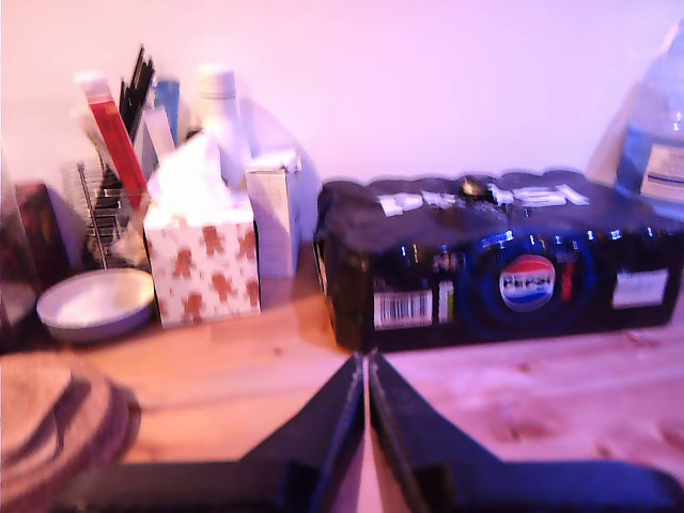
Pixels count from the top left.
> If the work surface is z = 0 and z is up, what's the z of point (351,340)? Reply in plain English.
It's 18mm up.
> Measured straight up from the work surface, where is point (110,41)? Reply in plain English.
Its height is 289mm.
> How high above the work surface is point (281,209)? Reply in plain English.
Its height is 99mm.
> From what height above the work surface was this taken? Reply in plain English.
It's 314mm up.
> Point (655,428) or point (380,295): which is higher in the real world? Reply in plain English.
It's point (380,295).
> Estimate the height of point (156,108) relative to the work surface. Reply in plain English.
Its height is 226mm.
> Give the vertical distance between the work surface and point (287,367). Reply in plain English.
Its height is 0mm.
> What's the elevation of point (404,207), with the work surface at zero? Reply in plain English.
It's 119mm up.
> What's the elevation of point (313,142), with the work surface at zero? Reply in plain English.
Its height is 159mm.
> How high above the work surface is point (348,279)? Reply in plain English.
Its height is 85mm.
